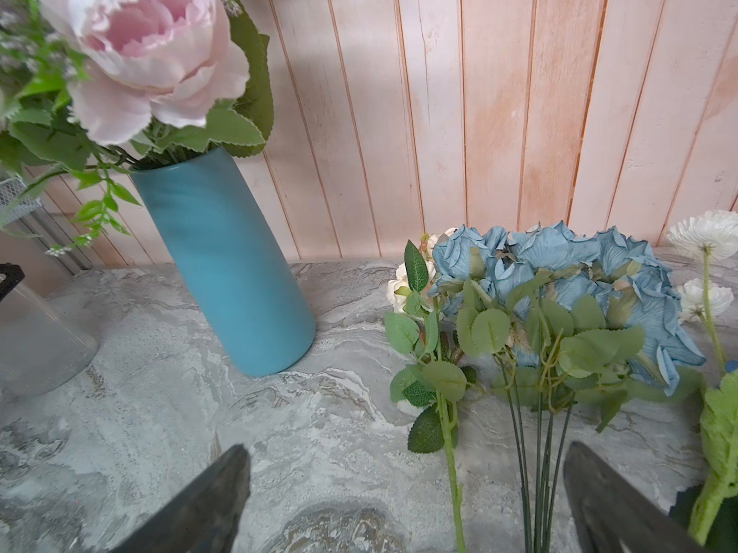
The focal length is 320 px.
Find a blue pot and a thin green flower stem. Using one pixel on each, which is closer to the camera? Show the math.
Blue pot: at (196, 195), depth: about 24.1 cm
Thin green flower stem: at (709, 319), depth: about 28.2 cm
Comparison: 24.1 < 28.2
Closer to the camera: blue pot
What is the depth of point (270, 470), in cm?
27.7
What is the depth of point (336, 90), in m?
0.398
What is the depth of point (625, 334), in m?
0.236
